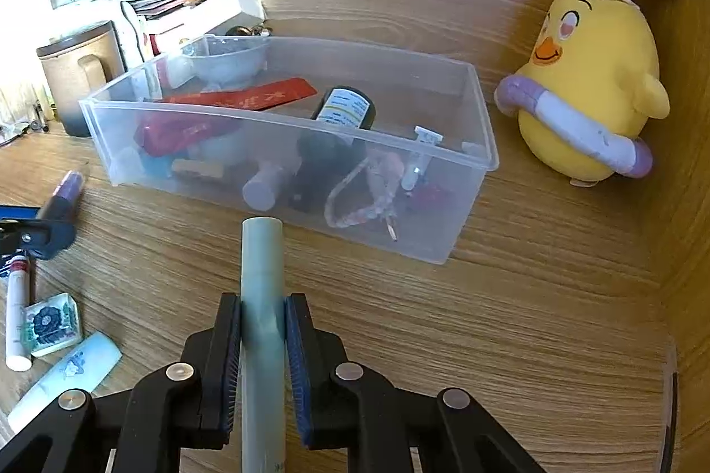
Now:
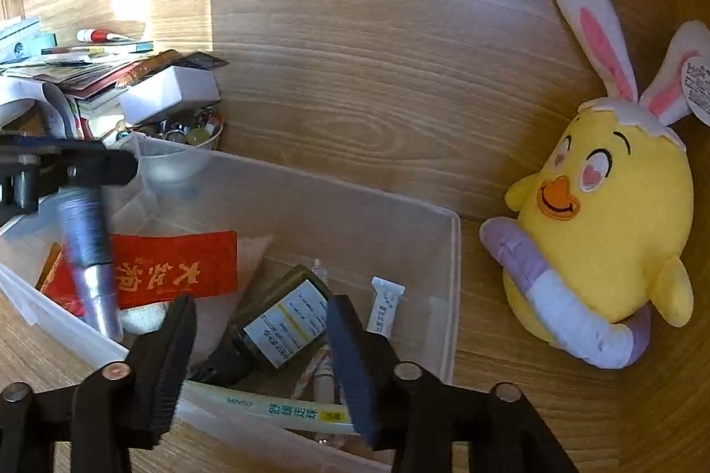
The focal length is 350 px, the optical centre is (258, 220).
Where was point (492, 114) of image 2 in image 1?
[488, 13]
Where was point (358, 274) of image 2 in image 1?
[401, 126]
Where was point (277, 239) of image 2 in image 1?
hidden
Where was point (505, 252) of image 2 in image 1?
[513, 89]
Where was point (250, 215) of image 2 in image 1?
hidden
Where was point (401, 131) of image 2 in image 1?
[418, 32]
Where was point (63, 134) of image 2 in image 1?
[133, 47]
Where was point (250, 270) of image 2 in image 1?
hidden
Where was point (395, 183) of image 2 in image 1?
hidden
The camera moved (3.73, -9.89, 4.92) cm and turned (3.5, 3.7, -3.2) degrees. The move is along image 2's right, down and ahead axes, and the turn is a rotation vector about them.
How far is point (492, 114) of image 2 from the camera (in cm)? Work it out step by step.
In image 1: (488, 13)
Lens distortion: too large to triangulate
Depth by eye ≈ 24.2 cm
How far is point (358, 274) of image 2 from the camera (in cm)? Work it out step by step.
In image 1: (401, 126)
Lens distortion: too large to triangulate
Depth by eye ≈ 25.0 cm
